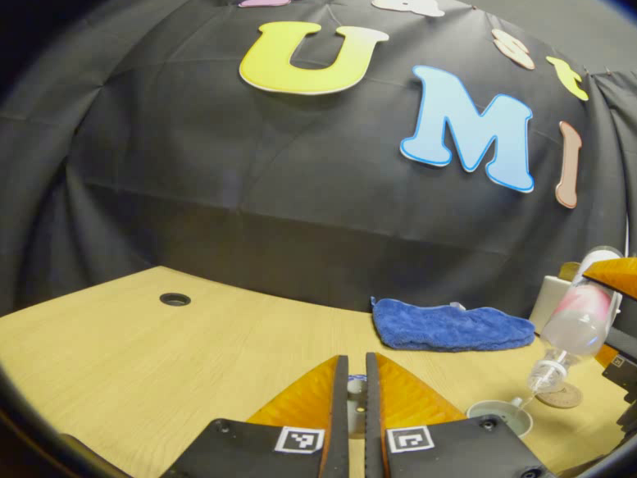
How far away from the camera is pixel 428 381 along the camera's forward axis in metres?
0.29

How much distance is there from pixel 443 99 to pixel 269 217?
1.783 ft

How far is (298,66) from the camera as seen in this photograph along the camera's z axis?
1.632 ft

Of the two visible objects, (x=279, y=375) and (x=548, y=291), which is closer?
(x=279, y=375)

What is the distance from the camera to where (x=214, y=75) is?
1.589 ft

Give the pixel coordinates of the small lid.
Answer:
(357, 399)

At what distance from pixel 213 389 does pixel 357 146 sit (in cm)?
54.9

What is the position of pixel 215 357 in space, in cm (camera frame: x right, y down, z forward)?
(-13.3, 16.3, 27.5)

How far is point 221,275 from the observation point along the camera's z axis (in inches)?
22.22

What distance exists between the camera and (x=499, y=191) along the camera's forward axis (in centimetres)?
52.5

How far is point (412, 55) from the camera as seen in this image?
52.7 centimetres

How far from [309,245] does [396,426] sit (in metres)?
0.49

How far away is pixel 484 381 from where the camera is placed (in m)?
0.27

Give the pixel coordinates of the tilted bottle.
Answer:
[577,321]

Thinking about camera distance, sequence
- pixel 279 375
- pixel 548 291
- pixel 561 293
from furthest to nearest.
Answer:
pixel 548 291, pixel 561 293, pixel 279 375

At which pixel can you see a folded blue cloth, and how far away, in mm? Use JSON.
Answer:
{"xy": [452, 325], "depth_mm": 452}

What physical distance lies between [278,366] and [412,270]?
1.262 ft

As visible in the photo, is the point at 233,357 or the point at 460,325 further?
the point at 460,325

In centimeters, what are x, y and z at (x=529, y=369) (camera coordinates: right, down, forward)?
(36.2, 26.7, 29.4)

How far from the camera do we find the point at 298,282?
1.843 feet
